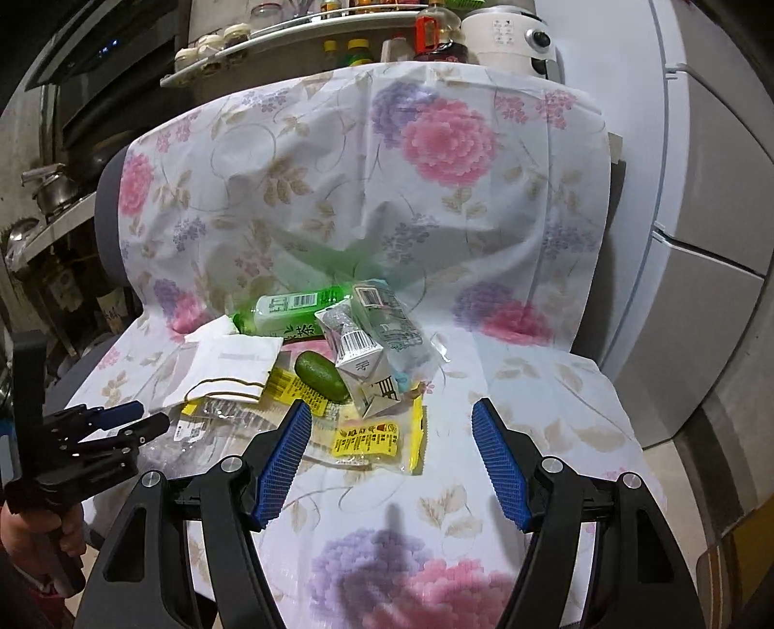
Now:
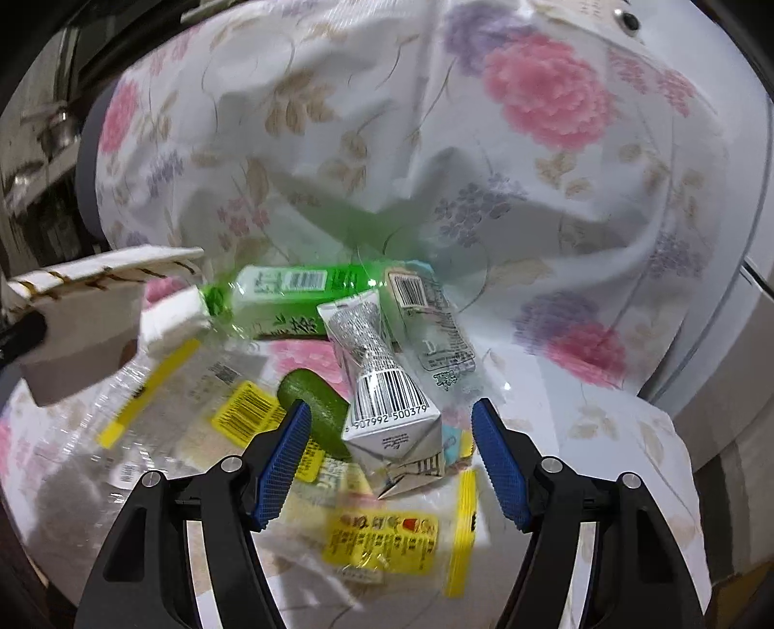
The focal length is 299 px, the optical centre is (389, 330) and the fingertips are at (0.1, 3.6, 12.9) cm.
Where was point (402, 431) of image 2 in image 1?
[365, 359]
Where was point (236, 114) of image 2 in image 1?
[242, 191]
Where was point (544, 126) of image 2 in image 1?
[446, 172]
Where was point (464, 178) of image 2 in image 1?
[396, 220]
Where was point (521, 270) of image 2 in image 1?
[448, 273]
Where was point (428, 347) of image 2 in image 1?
[383, 328]
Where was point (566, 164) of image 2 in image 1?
[464, 196]
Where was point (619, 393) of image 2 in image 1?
[542, 348]
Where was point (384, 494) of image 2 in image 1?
[365, 414]
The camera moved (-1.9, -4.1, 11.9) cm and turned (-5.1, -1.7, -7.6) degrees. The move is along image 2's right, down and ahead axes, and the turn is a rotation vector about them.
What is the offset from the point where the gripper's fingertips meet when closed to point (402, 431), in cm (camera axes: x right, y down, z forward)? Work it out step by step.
Match in image 1: (365, 359)
Lens distortion: small
With the camera's turn undone = (365, 359) rotated by (5.1, 1.7, 7.6) degrees = (372, 330)
Shift in y = 330 - 431 = -101 px
Pixels from centre = 330 - 330 = 0 px
Depth = (focal length · move down - pixels from centre · move ahead) / shift = (299 · (-4.1) - 0 · 11.9) / (-101) = (-1225.9 - 0) / (-101) = -1225.9 / (-101) = 12.1 cm
Right of the camera ≈ 0.5 cm
Down from the camera ≈ 4.3 cm
Offset = (right, down, depth) - fingertips = (0.5, 4.3, 12.1) - (0.1, 3.6, 12.9) = (0.4, 0.7, -0.8) cm
Between the fingers? yes
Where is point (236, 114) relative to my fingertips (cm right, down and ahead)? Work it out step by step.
Match in image 1: (242, 191)
Lens distortion: too large to triangulate
Depth by eye ≈ 17.4 cm
Right of the camera ≈ -12.7 cm
Down from the camera ≈ -17.9 cm
Offset = (right, down, depth) - fingertips = (-12.7, -17.9, 17.4) - (0.1, 3.6, 12.9) = (-12.8, -21.5, 4.5) cm
Between the fingers? no
